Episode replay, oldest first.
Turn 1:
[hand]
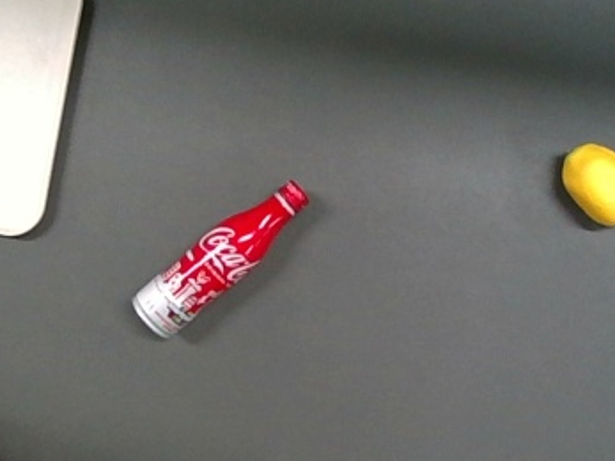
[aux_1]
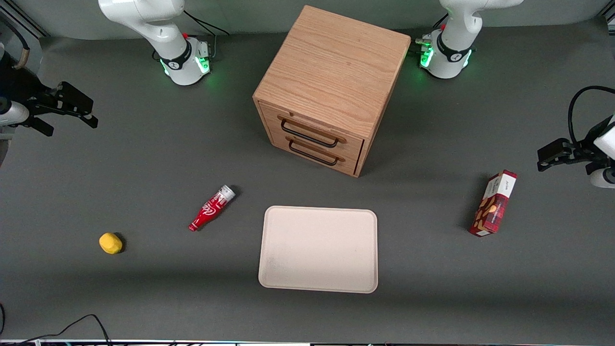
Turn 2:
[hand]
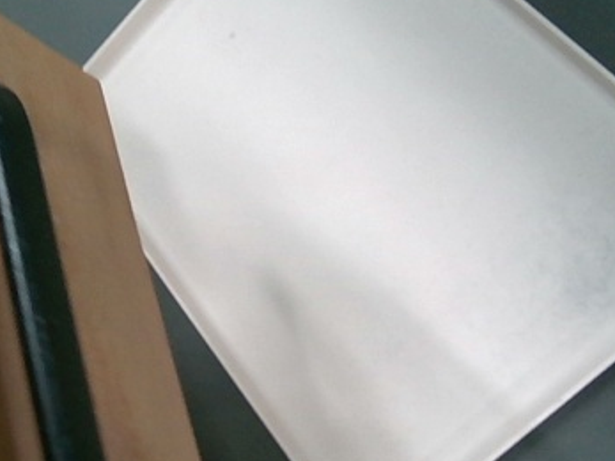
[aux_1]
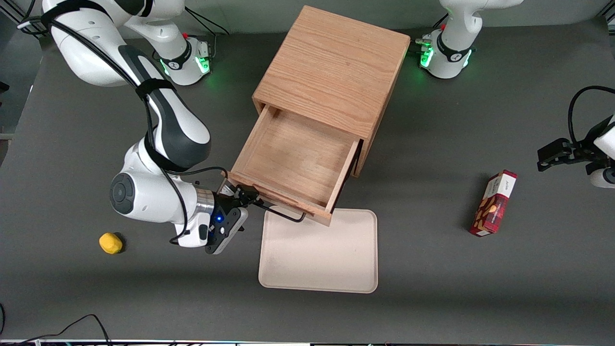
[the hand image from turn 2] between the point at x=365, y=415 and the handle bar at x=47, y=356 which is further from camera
The point at x=365, y=415 is deeper.
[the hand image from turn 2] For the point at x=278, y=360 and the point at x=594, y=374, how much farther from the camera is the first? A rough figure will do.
Roughly 7 cm farther from the camera.
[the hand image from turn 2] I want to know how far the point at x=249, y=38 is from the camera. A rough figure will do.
Estimated at 47 cm.
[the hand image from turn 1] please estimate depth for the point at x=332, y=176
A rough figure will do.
68 cm from the camera.
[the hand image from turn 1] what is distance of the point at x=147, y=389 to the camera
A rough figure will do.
The camera is 68 cm from the point at x=147, y=389.
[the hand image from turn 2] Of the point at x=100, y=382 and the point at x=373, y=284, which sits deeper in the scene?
Probably the point at x=373, y=284.
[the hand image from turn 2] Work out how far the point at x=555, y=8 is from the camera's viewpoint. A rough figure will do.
About 40 cm from the camera.
